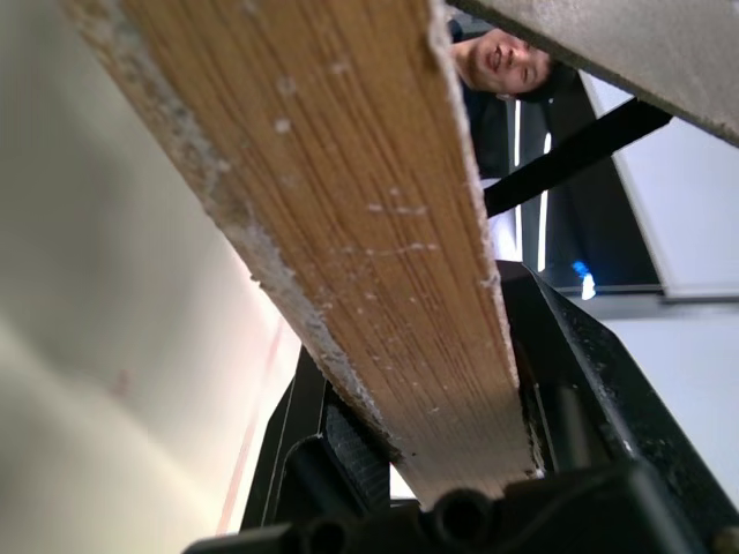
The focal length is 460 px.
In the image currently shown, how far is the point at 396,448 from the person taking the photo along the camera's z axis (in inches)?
2.85

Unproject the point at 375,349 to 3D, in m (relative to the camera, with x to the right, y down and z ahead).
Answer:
(0.002, 0.009, 0.057)

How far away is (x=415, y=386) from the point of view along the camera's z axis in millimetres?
61

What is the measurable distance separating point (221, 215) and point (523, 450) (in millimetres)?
59

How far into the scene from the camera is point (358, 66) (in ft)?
0.136

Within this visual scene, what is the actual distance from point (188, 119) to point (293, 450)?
1.74 inches

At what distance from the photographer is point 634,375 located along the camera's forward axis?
0.061 m

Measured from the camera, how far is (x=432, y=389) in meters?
0.061

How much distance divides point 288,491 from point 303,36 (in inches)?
2.16

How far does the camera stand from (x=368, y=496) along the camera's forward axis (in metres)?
0.069

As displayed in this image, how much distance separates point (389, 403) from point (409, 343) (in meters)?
0.011

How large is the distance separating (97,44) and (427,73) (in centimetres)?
3.0

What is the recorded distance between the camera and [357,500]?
66 mm

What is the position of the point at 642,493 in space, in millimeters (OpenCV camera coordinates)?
(29, 22, 46)

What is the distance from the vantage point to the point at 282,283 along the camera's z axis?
0.056 meters

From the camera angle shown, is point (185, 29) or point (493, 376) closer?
point (185, 29)

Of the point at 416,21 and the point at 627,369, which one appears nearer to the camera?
the point at 416,21

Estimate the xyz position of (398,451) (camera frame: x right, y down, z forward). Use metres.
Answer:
(0.006, 0.028, 0.074)

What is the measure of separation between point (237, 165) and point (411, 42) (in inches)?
0.84

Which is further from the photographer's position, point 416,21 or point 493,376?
point 493,376

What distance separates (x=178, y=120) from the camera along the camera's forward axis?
0.045 metres
